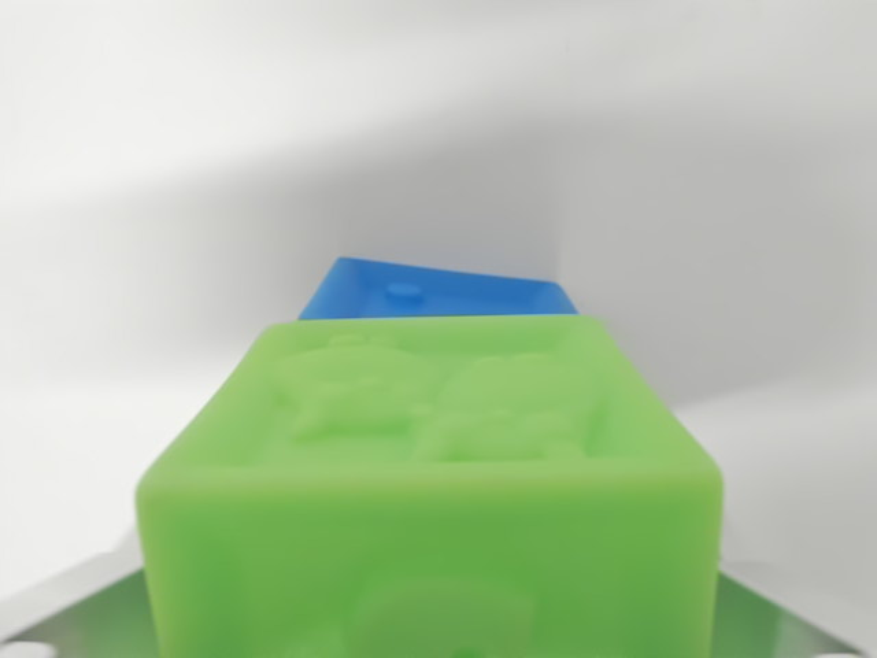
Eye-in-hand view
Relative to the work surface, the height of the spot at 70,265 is 0 in.
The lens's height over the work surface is 6 in.
